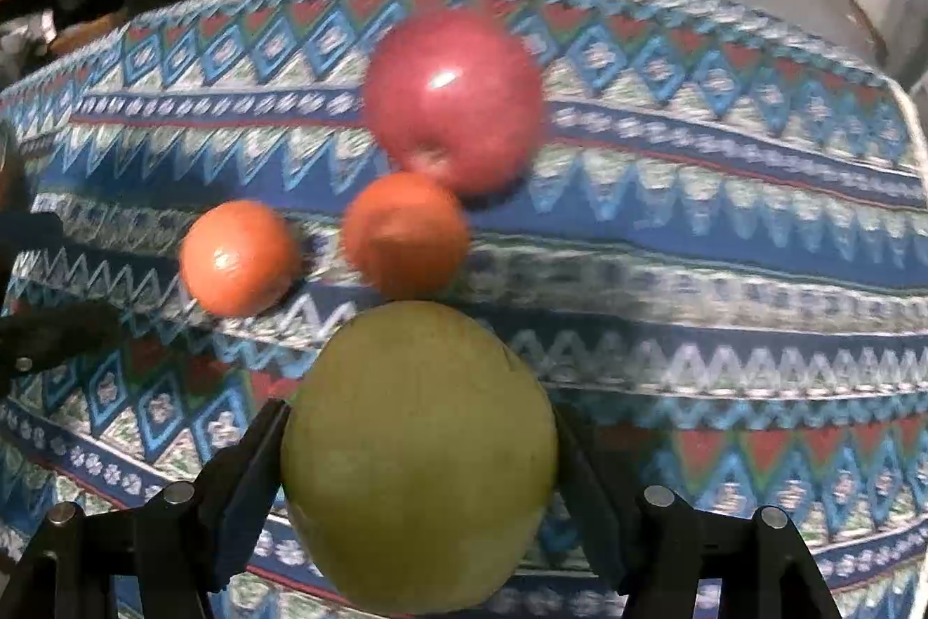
- Is the width of the orange @ (407, 235) above 20 millimetres?
(A) Yes (B) No
- A
- Give me the depth of the cloth @ (723, 263).
(A) 156 millimetres (B) 237 millimetres (C) 102 millimetres
- A
- I'm wondering how far the red apple @ (454, 105) is from the orange @ (407, 235).
(A) 45 millimetres (B) 72 millimetres
- A
- Checking: how far is the orange @ (407, 235) from my camera right now?
(A) 203 millimetres (B) 295 millimetres (C) 140 millimetres (D) 428 millimetres
- C
